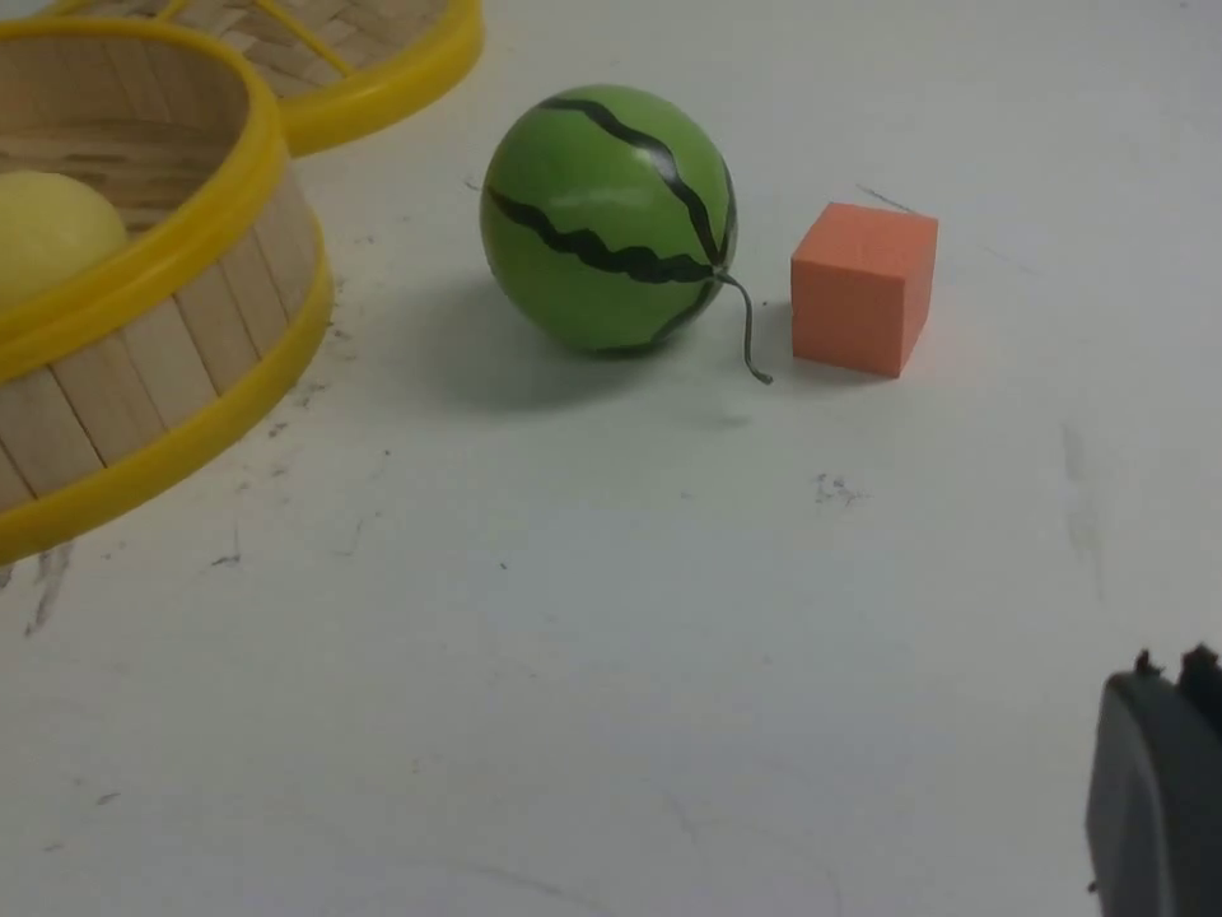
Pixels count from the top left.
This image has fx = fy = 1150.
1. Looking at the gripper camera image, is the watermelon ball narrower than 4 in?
yes
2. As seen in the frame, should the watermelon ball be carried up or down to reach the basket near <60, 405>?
down
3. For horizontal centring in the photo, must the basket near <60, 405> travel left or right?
right
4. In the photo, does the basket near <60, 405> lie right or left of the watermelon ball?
left
